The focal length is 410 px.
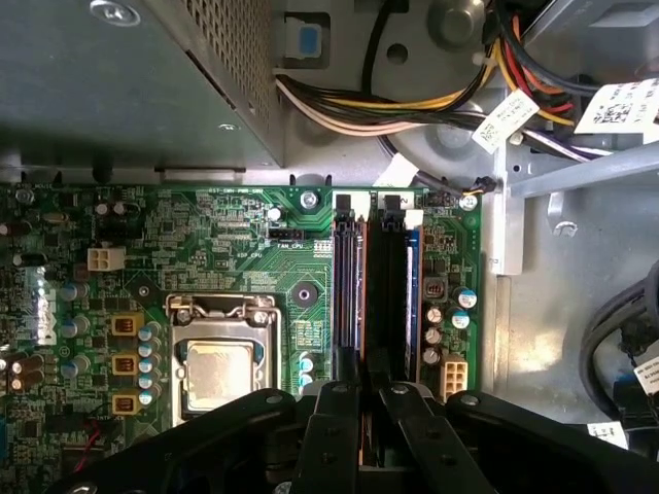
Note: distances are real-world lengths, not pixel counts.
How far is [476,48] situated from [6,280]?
9.85 inches

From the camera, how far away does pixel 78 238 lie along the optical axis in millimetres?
189

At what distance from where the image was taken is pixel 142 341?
188 millimetres

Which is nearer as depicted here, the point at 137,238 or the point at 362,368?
the point at 362,368

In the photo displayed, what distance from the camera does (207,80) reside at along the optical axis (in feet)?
0.276

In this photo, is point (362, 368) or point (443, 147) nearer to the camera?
point (362, 368)

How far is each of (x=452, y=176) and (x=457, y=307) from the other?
2.44 inches

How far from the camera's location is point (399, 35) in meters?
0.193

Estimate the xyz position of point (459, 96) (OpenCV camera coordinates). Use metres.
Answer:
(0.057, -0.069, 0.179)

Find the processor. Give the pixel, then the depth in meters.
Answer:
[218, 374], 0.186 meters

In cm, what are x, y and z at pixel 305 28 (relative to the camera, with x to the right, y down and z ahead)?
(-1.2, -10.6, 19.2)

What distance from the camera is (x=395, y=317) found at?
157 mm

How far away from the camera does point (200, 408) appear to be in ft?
0.614

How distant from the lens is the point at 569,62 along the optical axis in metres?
0.158

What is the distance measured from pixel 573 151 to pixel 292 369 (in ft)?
0.524

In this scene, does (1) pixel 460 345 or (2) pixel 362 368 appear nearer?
(2) pixel 362 368

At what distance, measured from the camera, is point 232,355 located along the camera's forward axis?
0.186 m
